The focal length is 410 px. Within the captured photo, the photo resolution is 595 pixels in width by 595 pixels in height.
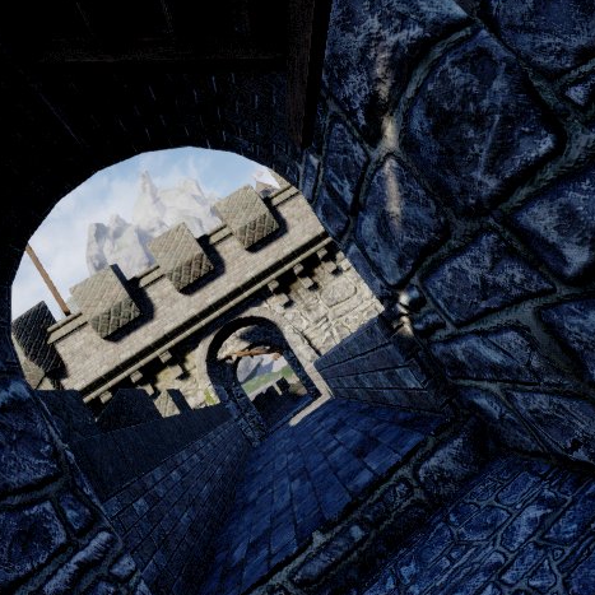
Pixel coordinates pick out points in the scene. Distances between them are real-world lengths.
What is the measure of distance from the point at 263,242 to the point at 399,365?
1044cm

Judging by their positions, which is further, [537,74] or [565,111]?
[537,74]

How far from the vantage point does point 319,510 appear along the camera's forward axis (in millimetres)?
3650

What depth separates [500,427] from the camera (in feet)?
10.0

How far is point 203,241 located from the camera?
13.7 meters

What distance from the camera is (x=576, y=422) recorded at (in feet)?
7.06

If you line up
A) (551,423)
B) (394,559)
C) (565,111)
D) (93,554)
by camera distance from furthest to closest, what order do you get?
1. (394,559)
2. (93,554)
3. (551,423)
4. (565,111)

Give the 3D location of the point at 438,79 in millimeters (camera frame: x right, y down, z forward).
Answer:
(591, -909, 1624)

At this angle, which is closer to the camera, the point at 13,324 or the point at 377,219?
the point at 377,219

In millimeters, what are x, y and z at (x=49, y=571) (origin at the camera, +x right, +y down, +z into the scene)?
(-1377, 1519, 2430)

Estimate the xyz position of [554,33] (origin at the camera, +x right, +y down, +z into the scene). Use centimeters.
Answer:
(132, -135, 195)

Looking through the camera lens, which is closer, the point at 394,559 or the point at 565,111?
the point at 565,111

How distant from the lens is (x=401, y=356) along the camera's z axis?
349cm

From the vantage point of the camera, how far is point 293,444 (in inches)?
319

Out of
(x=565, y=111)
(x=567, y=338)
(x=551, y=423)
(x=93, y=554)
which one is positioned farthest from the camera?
(x=93, y=554)

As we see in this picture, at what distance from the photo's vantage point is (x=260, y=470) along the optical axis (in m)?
8.00

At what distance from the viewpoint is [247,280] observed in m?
13.3

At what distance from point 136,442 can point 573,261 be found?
470cm

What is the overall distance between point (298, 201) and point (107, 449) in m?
11.2

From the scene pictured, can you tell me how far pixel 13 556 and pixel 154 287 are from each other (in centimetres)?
1144

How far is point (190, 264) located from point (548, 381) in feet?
38.8

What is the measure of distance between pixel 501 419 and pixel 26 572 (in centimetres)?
304

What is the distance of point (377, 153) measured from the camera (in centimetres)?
226
